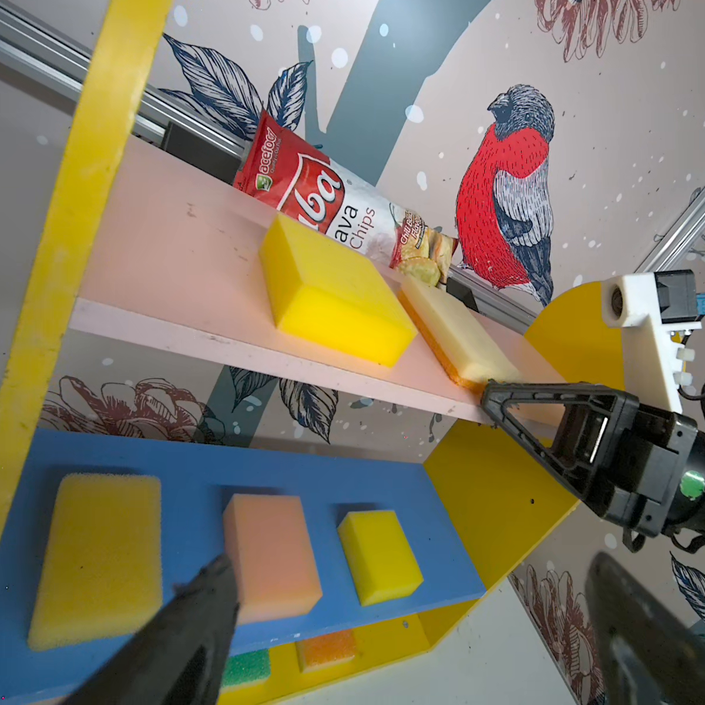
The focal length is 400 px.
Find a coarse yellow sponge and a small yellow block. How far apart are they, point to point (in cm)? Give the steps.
Coarse yellow sponge: at (100, 598), depth ~ 27.0 cm
Small yellow block: at (378, 551), depth ~ 43.1 cm
Difference in the image plane ~ 18.4 cm
Depth difference = 43.1 - 27.0 = 16.1 cm
Distance = sqrt(difference in the image plane**2 + depth difference**2) = sqrt(18.4**2 + 16.1**2) = 24.4 cm
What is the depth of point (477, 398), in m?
0.27
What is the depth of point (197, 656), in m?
0.08
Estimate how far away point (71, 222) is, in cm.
11.7
